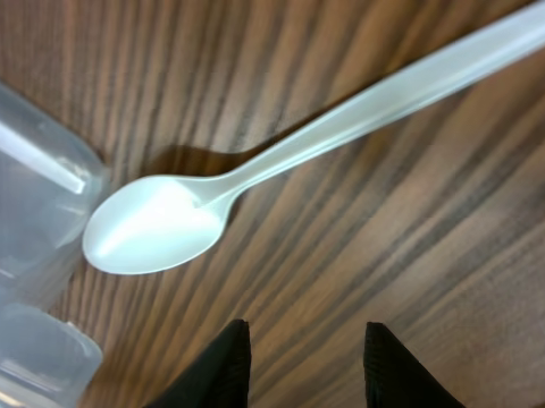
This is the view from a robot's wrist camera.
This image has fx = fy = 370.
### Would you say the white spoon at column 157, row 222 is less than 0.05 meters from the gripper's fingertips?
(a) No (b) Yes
a

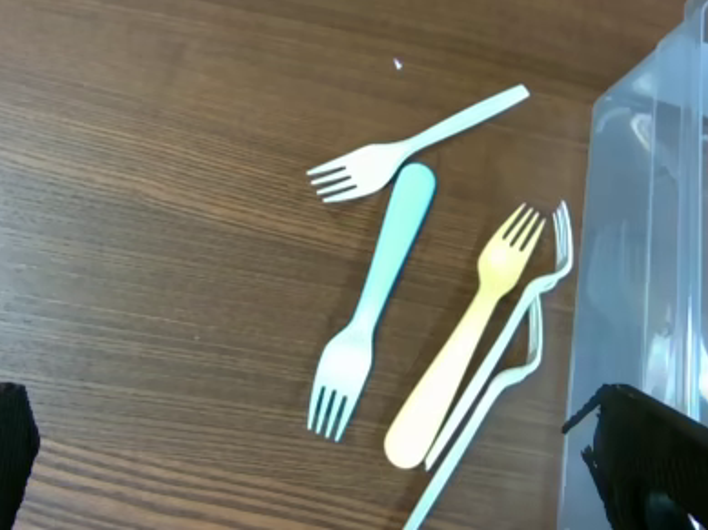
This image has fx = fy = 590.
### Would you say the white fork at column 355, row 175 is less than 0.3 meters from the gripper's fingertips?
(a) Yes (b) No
a

